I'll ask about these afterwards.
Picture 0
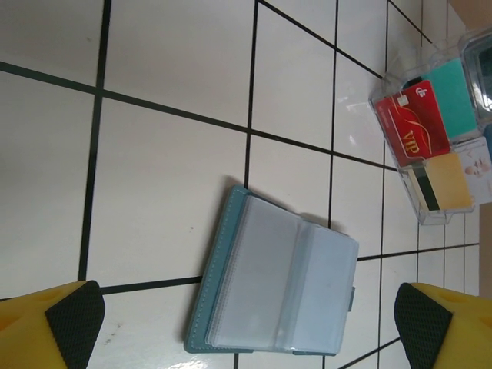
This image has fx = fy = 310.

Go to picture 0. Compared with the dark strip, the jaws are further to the right in the image.
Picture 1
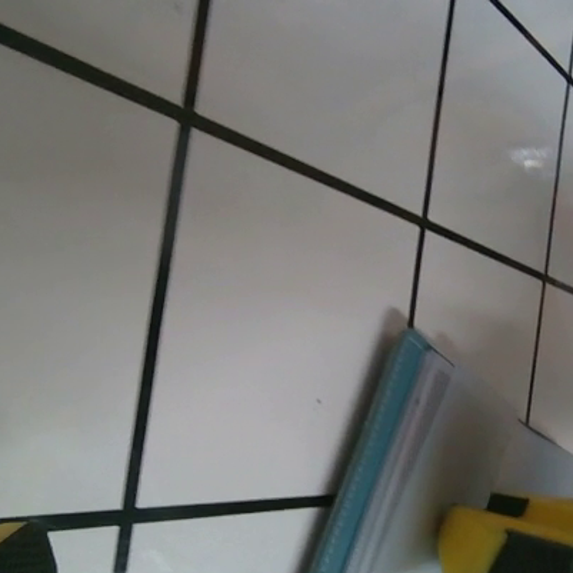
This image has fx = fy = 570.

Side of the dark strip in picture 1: right.
